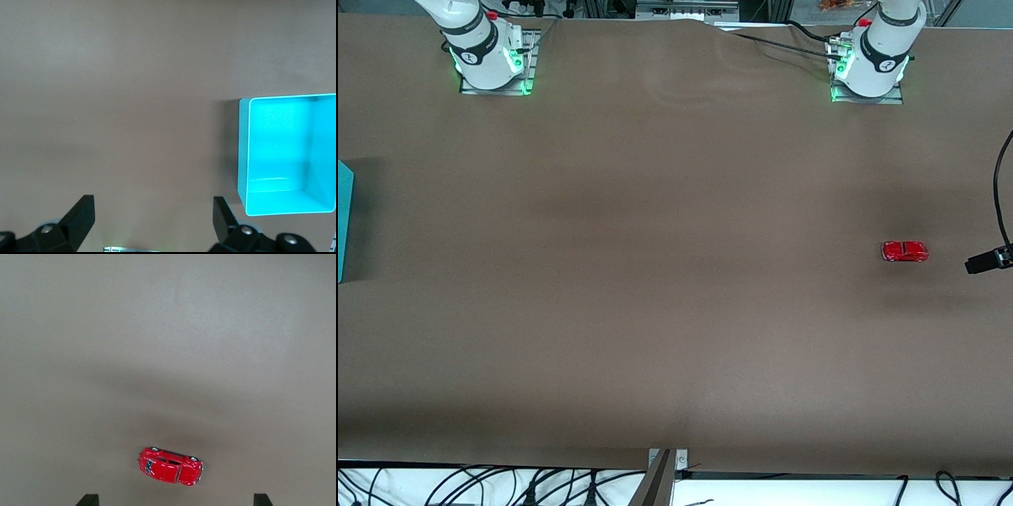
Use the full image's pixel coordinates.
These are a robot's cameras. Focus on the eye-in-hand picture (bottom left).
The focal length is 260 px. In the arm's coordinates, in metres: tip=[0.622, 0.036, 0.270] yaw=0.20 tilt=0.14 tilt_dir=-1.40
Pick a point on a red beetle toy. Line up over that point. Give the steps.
Red beetle toy: at (170, 465)
Going straight down, the gripper lands at: (187, 405)
Offset right in the image ≈ -0.024 m
Offset up in the image ≈ -0.076 m
Image right, in the arm's axes = (cos(yaw), sin(yaw)) = (cos(0.20), sin(0.20)) = (0.980, 0.199)
Image up, in the arm's axes = (-sin(yaw), cos(yaw)) = (-0.199, 0.980)
Move = offset right × image right + offset up × image up = -0.024 × (0.980, 0.199) + (-0.076) × (-0.199, 0.980) = (-0.008, -0.079) m
Goal = tip + move = (0.622, 0.036) + (-0.008, -0.079) = (0.614, -0.043) m
Length of the move = √((-0.008)² + (-0.079)²) = 0.079 m
Already lined up (within 0.02 m)? 0.079 ≥ 0.02, so no
